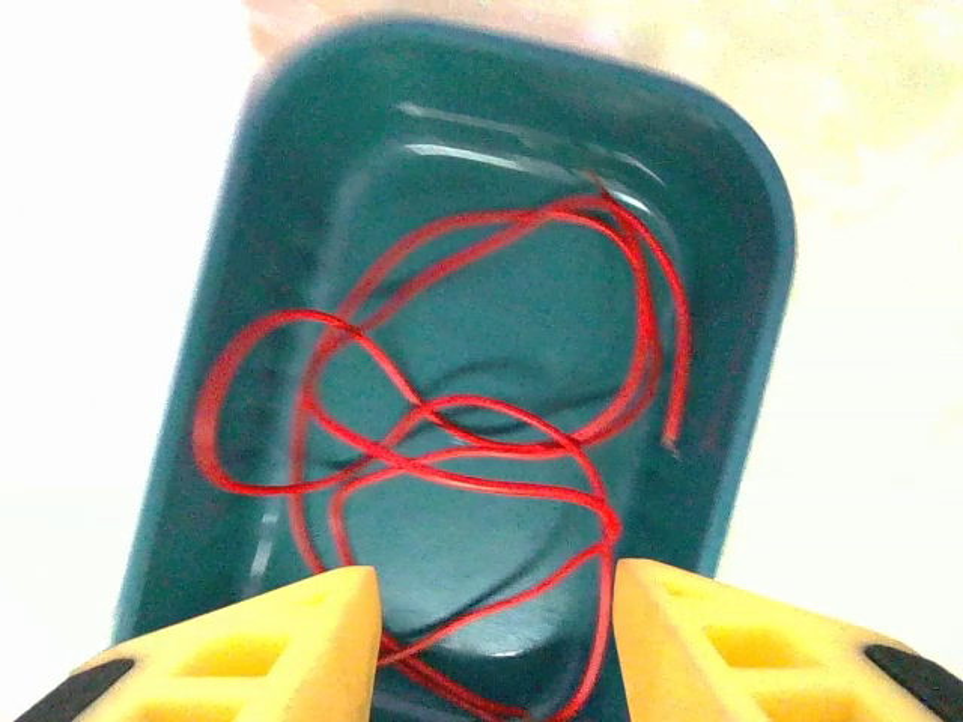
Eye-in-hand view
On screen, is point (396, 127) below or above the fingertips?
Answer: above
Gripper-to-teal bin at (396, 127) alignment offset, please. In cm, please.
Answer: left: 3.4 cm; up: 6.1 cm
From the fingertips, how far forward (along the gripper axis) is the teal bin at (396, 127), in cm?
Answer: 15.9 cm
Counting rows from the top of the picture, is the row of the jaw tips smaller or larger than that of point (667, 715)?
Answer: smaller
